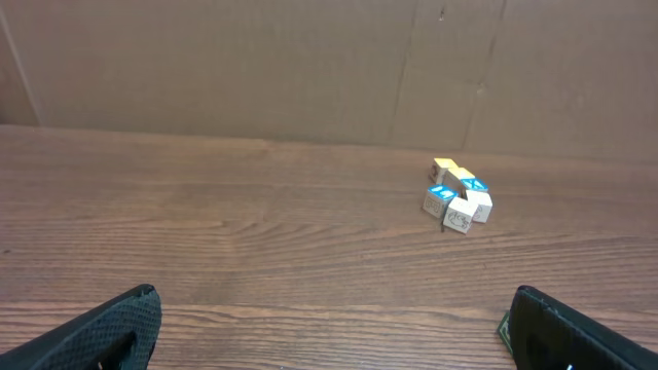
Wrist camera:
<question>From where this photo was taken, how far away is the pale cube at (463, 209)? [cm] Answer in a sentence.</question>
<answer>The camera is 40.4 cm from the pale cube at (463, 209).</answer>
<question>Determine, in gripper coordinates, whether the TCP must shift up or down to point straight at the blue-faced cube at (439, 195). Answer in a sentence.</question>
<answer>In the gripper frame, pointing straight at the blue-faced cube at (439, 195) requires the gripper to move down.</answer>
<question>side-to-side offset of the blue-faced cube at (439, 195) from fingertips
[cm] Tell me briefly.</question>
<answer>Best guess: 13.8 cm right.</answer>
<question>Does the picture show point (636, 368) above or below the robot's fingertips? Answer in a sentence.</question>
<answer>In the picture, point (636, 368) is below the robot's fingertips.</answer>
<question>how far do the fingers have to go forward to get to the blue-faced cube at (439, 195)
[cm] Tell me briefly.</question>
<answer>Still 30.7 cm.</answer>
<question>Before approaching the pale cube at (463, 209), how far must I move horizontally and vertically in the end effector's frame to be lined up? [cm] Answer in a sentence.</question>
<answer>Aligning the claw with the pale cube at (463, 209) in gripper coordinates takes 16.0 cm right and 13.1 cm down.</answer>
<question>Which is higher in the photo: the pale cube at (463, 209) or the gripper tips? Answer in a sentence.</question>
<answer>In the photo, the pale cube at (463, 209) appears higher than the gripper tips.</answer>
